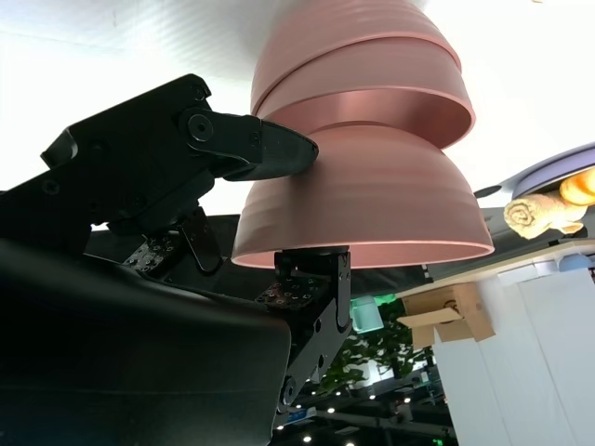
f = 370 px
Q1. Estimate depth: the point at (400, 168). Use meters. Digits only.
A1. 0.143

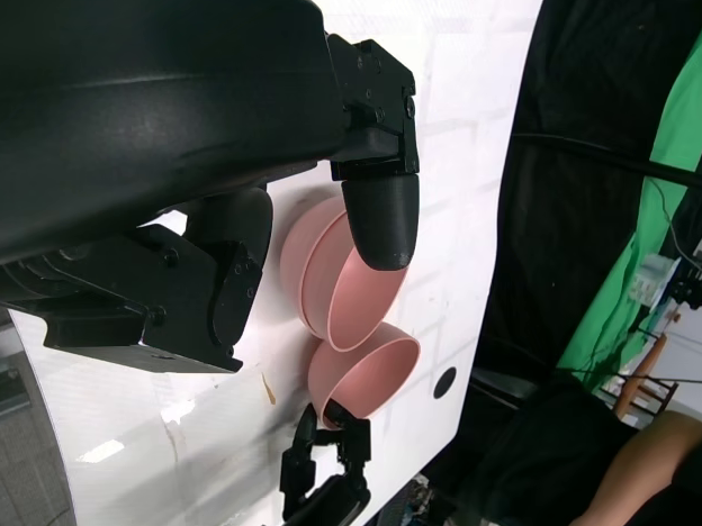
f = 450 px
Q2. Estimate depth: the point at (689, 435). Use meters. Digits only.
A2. 0.790

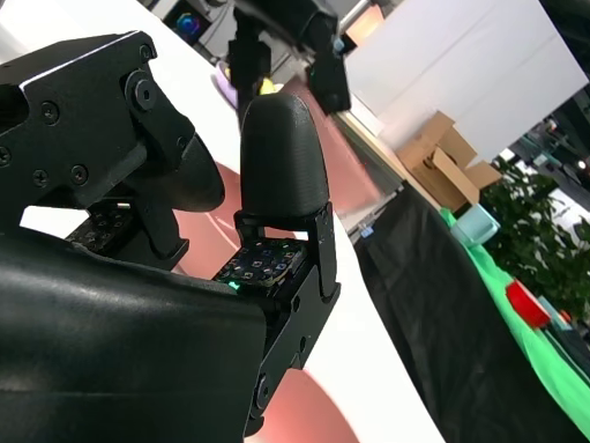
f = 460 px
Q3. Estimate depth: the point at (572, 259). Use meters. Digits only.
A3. 3.287

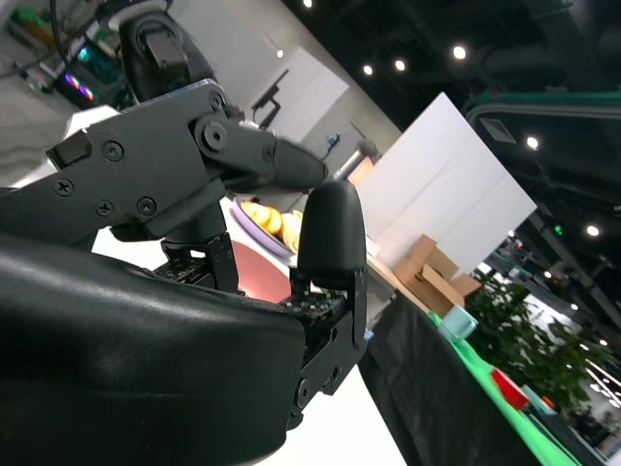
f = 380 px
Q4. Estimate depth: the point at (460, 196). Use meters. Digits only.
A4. 2.196

